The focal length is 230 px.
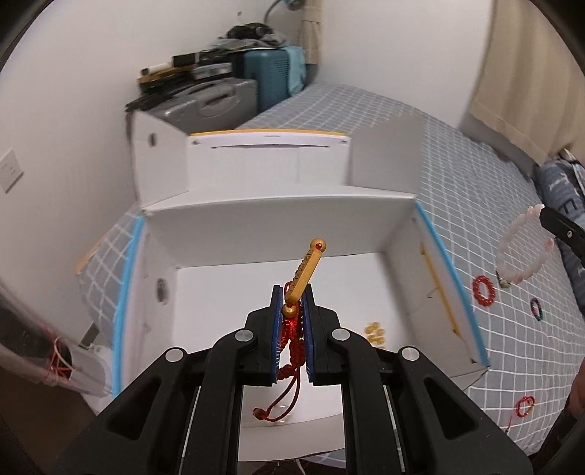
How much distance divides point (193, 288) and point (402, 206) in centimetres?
29.9

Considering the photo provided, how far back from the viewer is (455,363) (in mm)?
175

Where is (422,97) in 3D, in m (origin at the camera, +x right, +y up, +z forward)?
(0.672, 0.736, 0.830)

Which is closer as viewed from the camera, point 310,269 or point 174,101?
point 310,269

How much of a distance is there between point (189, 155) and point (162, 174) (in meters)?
0.16

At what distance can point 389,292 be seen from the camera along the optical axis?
302mm

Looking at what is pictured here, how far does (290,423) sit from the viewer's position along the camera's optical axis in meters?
0.19

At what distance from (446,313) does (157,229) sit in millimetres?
346

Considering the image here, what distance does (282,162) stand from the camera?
1.421 ft

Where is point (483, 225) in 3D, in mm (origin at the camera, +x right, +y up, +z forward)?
(542, 43, 456)

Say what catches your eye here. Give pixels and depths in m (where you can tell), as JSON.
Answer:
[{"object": "grey checked cover", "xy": [457, 175], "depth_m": 0.616}, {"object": "small red cord bracelet", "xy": [525, 406]}, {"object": "gold bar charm", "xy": [304, 270], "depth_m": 0.104}]

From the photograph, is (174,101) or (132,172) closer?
(174,101)

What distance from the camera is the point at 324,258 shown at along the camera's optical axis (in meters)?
0.33

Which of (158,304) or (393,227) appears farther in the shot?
(393,227)

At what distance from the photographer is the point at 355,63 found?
0.86 metres

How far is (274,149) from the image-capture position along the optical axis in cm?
42.3

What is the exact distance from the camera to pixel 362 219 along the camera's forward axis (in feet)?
0.89

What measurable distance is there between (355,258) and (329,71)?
3.715ft
